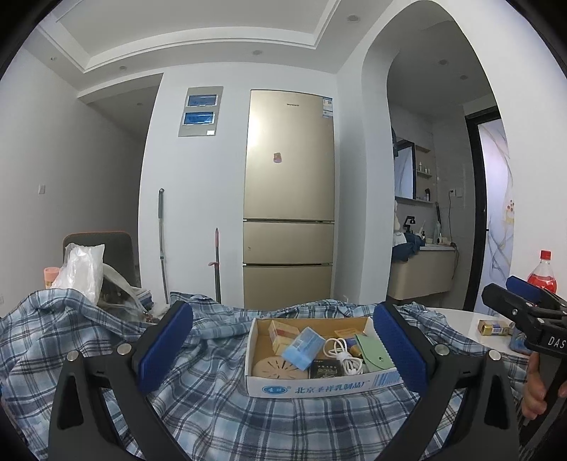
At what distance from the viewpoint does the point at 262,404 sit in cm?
22.4

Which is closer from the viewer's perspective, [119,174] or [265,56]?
[265,56]

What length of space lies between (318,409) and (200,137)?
187.2 cm

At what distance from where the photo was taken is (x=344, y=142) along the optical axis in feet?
5.489

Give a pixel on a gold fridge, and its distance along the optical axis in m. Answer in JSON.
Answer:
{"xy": [288, 198], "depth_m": 1.211}

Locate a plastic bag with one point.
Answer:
(82, 270)

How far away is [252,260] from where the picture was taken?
1216 millimetres

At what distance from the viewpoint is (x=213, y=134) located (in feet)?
5.198

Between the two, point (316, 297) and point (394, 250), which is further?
point (394, 250)

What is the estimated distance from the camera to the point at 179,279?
5.384ft

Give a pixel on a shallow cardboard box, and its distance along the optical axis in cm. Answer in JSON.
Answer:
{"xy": [318, 384], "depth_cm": 23.1}

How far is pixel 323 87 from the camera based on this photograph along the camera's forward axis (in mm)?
1692

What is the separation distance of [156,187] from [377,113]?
6.060 feet

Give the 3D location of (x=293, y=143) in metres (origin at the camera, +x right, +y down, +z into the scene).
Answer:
(0.057, -0.557, 1.186)

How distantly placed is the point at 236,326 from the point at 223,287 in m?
1.369

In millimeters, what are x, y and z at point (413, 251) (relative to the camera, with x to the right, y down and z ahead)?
(945, 92, 1394)

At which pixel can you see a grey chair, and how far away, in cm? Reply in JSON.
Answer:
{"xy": [110, 256], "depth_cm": 66.1}

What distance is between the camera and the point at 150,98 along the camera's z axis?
73.43 inches

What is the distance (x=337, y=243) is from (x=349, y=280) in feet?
1.228

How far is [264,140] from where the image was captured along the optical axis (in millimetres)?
1160
